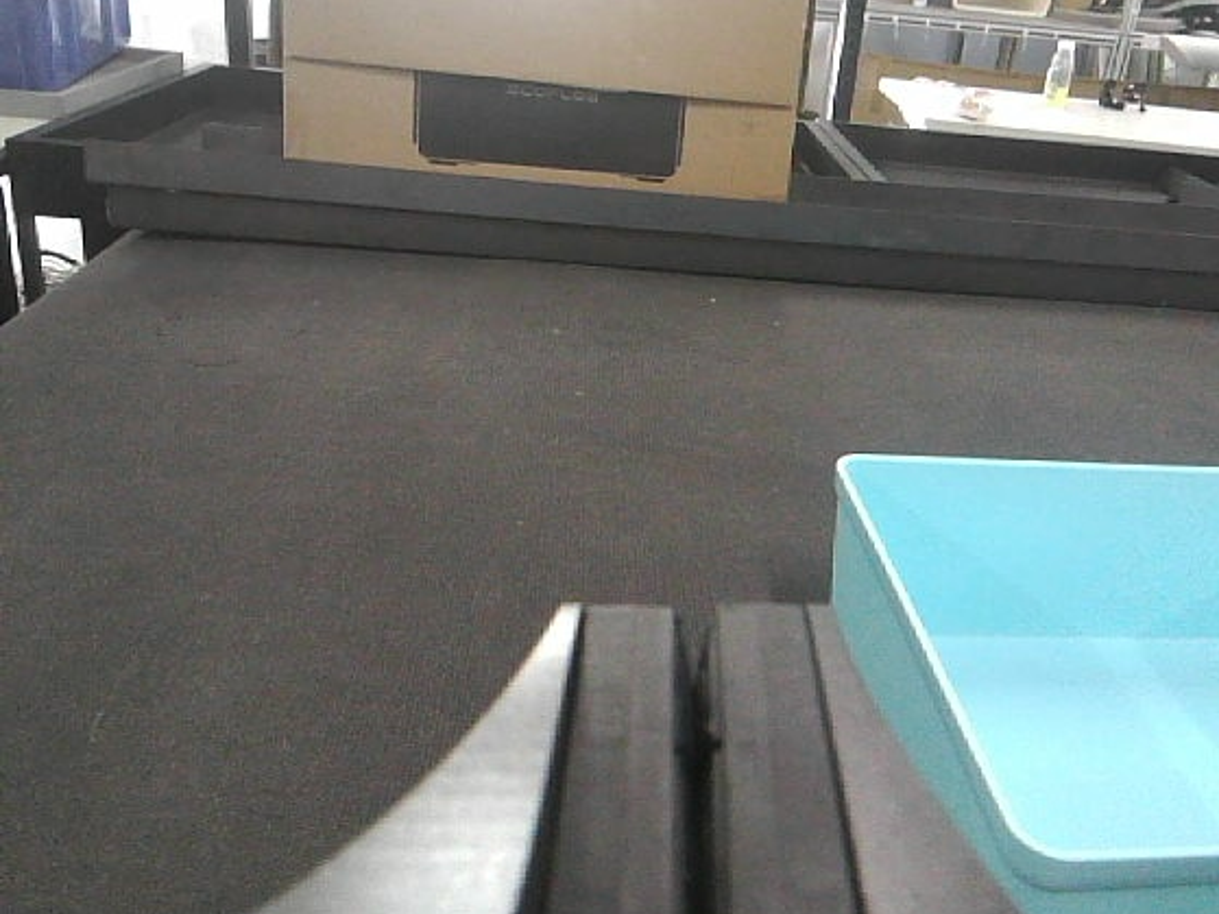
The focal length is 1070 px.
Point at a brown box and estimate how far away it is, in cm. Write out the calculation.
Position in the image: (583, 51)
Endpoints: (285, 29), (801, 76)
Span in the image = √((801 - 285)² + (76 - 29)²) = 518 px
Real span ≈ 45.8 cm
Depth = focal length × real span / span in the image = 1070 × 45.8 / 518 = 94.6 cm
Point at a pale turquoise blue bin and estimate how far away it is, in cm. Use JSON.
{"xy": [1130, 666], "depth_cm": 54.8}
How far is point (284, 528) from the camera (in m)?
0.586
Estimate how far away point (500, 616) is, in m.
0.536
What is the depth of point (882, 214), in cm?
101.6
